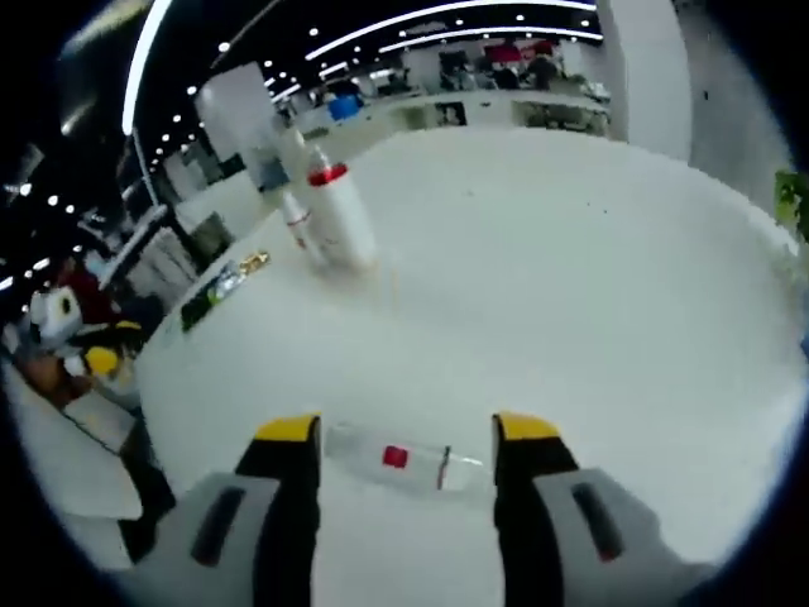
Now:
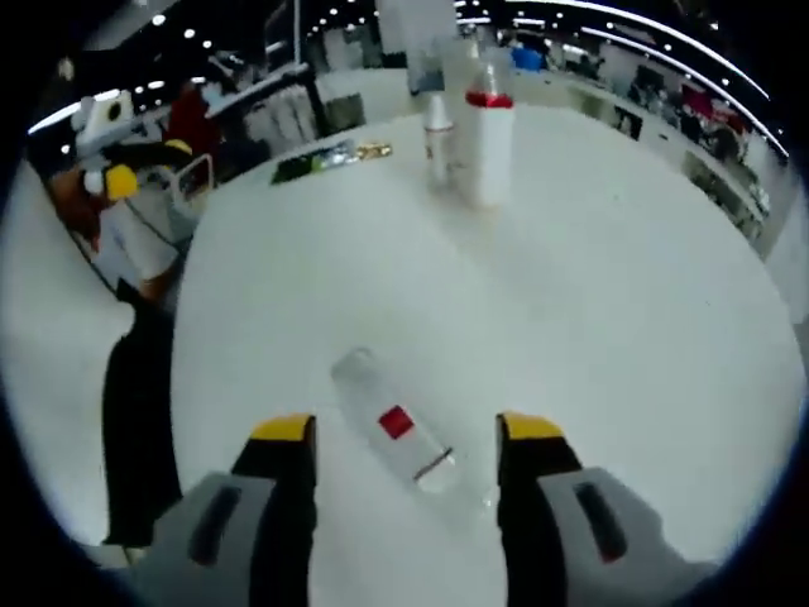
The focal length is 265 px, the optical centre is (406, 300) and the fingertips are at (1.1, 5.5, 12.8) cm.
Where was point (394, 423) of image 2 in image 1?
[393, 458]
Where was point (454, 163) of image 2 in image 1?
[325, 242]
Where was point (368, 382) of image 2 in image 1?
[356, 444]
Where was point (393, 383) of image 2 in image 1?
[376, 434]
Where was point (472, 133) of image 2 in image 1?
[327, 211]
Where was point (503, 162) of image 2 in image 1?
[362, 221]
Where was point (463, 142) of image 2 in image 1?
[323, 222]
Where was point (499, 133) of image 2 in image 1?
[348, 198]
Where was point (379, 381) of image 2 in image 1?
[365, 439]
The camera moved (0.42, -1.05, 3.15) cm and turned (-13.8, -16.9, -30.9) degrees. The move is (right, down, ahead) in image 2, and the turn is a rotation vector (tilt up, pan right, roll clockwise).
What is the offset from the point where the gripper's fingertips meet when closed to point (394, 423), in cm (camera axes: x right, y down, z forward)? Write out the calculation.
In image 1: (393, 458)
Lens distortion: too large to triangulate
Depth: about 13.3 cm
Right of the camera: about -0.6 cm
Down from the camera: about 6.7 cm
Offset = (right, down, depth) - fingertips = (-0.6, 6.7, 13.3) - (1.1, 5.5, 12.8) = (-1.7, 1.2, 0.5) cm
Would the fingertips close on that exact spot? maybe
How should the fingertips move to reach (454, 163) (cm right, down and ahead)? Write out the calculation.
In image 1: (325, 242)
Lens distortion: too large to triangulate
Depth: about 26.0 cm
Right of the camera: about 5.3 cm
Down from the camera: about -15.0 cm
Offset = (right, down, depth) - fingertips = (5.3, -15.0, 26.0) - (1.1, 5.5, 12.8) = (4.2, -20.5, 13.2) cm
Would the fingertips close on that exact spot? no
